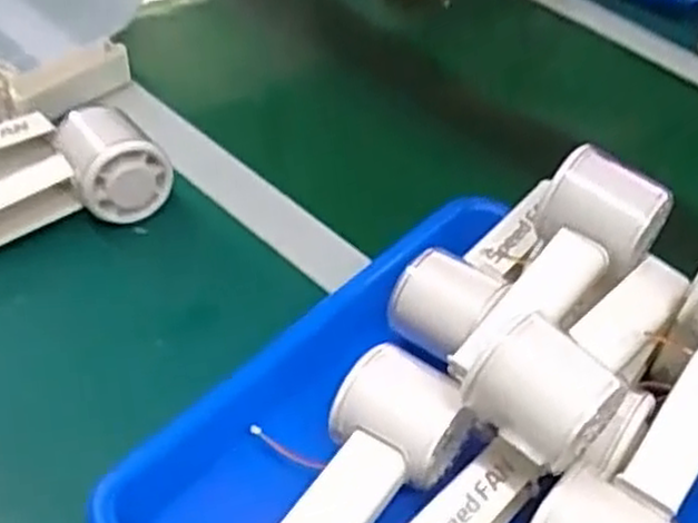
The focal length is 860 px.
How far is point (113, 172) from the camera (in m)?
0.533
